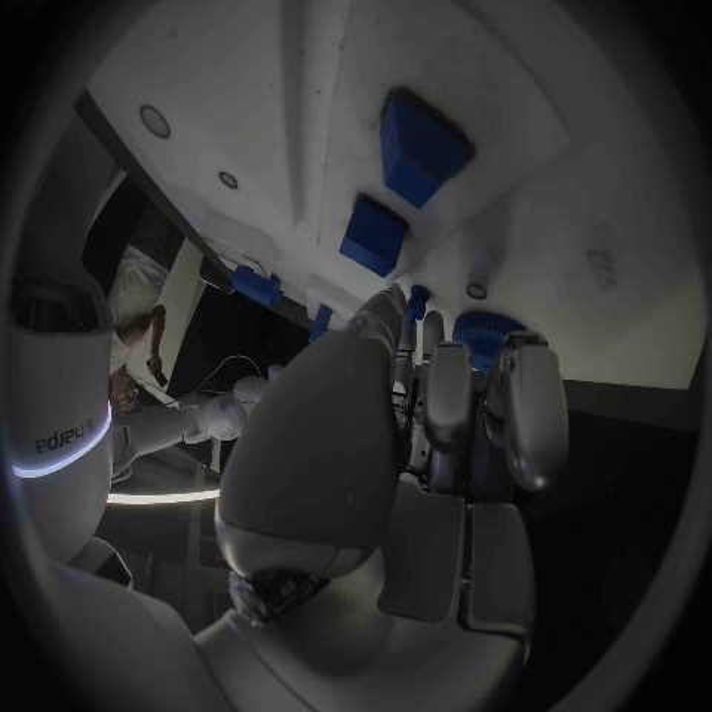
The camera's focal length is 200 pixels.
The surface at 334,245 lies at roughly 10.8 centimeters from the camera.
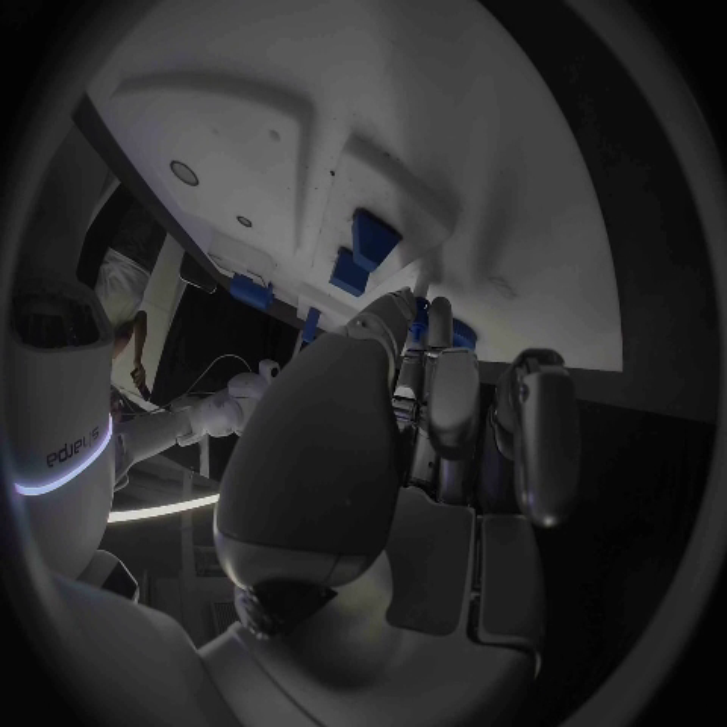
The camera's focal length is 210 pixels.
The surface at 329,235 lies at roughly 10.9 centimeters from the camera.
